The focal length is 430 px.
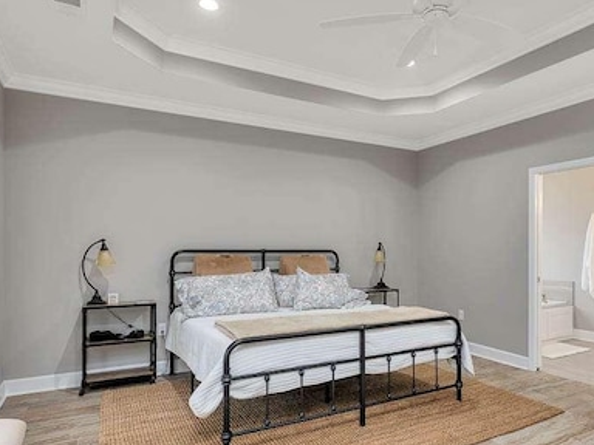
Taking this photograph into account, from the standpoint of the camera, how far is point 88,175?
4.45 m

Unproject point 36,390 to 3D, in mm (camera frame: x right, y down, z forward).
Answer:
(-2308, 1527, 4081)

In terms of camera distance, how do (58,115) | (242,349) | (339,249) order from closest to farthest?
1. (242,349)
2. (58,115)
3. (339,249)

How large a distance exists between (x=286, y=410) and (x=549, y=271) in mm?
5061

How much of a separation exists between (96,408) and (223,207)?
228cm

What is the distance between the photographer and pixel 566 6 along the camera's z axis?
9.83ft

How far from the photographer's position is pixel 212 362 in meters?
2.92

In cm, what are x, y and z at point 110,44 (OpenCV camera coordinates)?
(-135, -130, 356)

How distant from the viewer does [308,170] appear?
17.6ft

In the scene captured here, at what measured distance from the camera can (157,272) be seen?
459cm

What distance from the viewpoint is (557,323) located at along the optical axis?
571 centimetres

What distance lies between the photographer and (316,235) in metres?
5.36

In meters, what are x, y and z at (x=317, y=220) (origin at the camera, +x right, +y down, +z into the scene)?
(0.28, -0.01, 5.39)

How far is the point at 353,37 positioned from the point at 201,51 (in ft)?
4.31

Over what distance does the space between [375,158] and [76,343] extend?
4009 mm

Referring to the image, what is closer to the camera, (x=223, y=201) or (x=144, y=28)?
(x=144, y=28)

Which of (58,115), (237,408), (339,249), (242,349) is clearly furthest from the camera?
(339,249)

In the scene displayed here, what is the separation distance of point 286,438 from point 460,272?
3.33 meters

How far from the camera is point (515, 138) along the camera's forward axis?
15.1 feet

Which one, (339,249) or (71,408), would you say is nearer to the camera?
(71,408)

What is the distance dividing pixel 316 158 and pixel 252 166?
825 mm

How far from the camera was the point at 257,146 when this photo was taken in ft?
16.8

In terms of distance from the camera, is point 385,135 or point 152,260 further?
point 385,135
